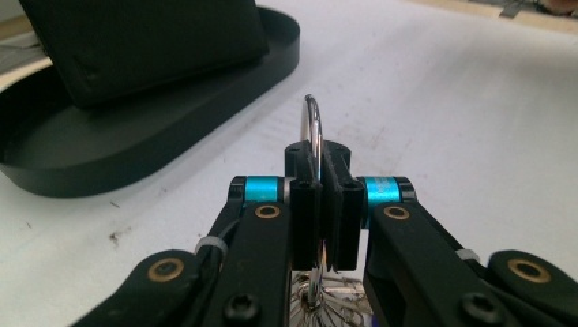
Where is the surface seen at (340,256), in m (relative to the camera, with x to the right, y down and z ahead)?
(0.015, 0.027, 0.086)

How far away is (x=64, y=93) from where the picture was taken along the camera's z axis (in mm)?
272

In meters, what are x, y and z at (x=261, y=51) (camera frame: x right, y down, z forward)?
(-0.030, -0.119, 0.312)

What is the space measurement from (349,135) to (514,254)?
0.182m

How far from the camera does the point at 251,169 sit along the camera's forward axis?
8.45 inches

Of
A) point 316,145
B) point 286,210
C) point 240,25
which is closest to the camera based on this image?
point 286,210

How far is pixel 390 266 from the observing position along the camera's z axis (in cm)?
6.5

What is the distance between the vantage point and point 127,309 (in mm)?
49

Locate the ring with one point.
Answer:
(312, 128)

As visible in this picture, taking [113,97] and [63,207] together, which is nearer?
[63,207]

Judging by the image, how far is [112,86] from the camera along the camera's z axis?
0.255 meters

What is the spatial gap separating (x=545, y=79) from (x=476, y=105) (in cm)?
9.7

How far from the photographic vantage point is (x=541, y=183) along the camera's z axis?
0.665 feet

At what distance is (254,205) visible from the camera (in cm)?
7.7

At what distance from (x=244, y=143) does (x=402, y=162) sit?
0.121m

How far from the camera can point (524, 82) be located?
0.949ft
